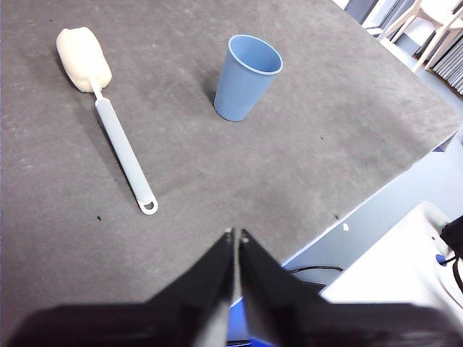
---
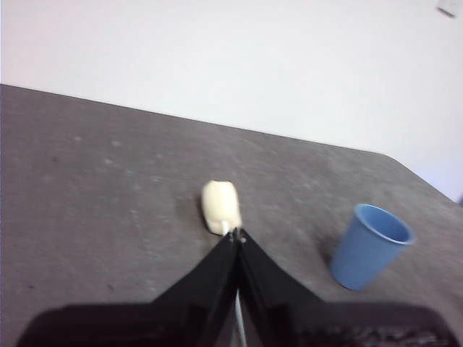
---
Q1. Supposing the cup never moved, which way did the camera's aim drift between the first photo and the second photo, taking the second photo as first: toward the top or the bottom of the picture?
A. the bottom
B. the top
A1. A.

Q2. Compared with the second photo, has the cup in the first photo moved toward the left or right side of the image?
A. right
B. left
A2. B.

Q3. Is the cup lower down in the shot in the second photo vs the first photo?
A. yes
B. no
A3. A.

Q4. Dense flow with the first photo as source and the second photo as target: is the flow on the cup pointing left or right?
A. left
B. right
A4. B.

